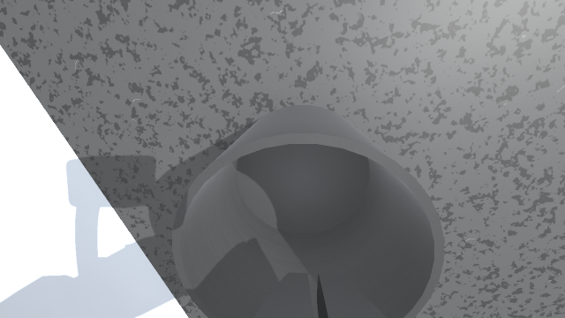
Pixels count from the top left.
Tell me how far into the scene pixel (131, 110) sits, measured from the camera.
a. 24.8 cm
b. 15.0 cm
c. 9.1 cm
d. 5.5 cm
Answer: b. 15.0 cm
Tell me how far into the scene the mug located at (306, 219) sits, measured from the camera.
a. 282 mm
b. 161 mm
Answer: b. 161 mm
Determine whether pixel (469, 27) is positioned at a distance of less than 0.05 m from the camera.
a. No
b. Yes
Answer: a. No
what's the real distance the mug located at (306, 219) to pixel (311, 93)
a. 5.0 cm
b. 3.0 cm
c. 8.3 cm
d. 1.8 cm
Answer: c. 8.3 cm
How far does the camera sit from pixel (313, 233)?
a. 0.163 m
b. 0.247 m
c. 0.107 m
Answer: a. 0.163 m
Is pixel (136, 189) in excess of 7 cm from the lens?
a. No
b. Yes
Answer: b. Yes
